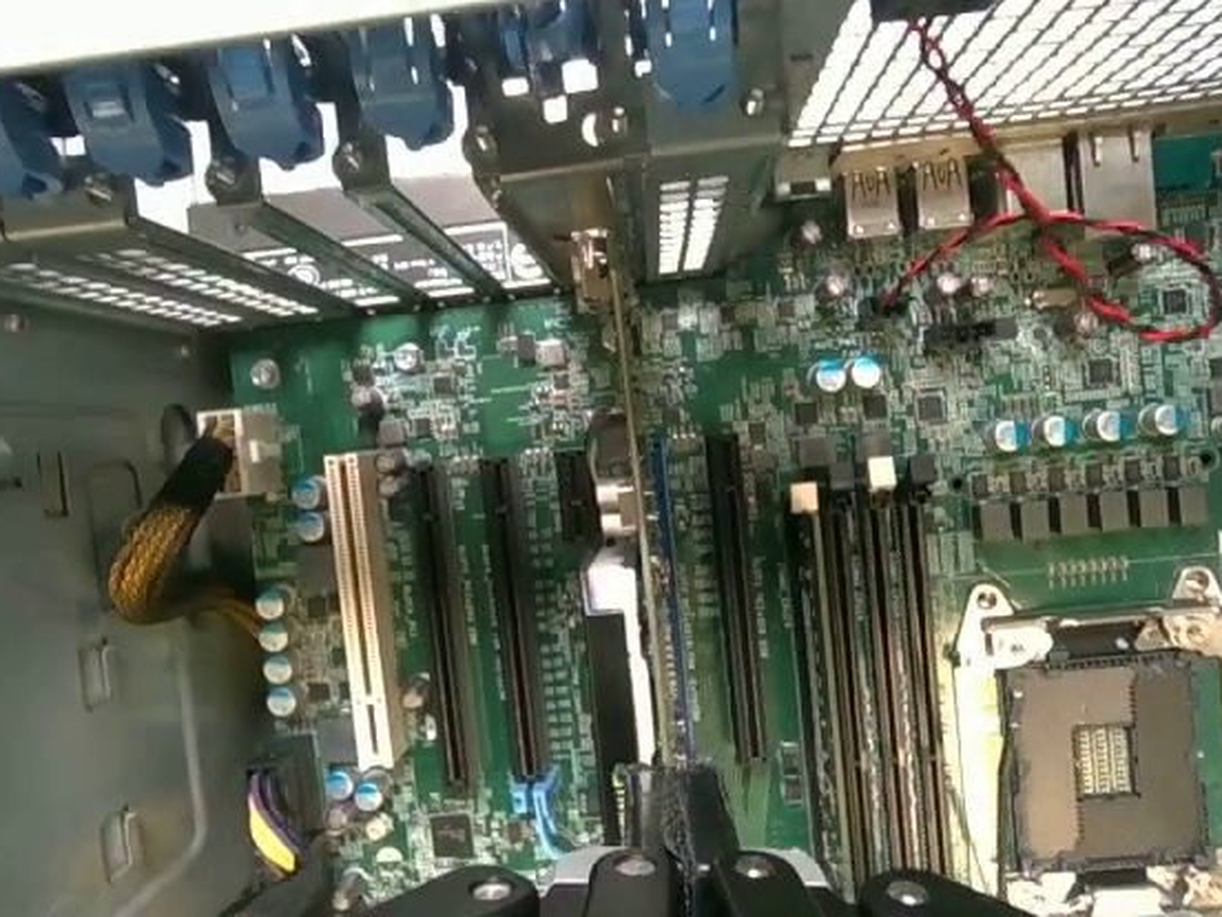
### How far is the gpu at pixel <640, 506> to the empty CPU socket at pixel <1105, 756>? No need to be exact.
~16cm.

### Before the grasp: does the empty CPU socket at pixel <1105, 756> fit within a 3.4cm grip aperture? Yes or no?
No.

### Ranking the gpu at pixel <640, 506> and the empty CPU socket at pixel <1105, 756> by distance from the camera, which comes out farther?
The empty CPU socket.

